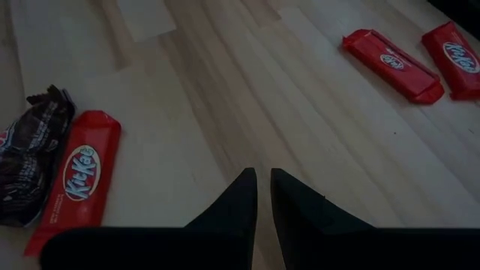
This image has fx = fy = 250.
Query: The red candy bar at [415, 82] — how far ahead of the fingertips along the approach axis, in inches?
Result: around 4.0in
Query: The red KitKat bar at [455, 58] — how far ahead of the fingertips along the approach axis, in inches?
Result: around 4.7in
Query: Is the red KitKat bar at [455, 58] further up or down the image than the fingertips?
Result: up
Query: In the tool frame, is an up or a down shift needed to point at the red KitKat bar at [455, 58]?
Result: up
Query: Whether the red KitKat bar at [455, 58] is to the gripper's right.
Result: yes
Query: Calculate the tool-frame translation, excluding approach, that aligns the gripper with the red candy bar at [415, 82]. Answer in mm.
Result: right by 128mm and up by 29mm
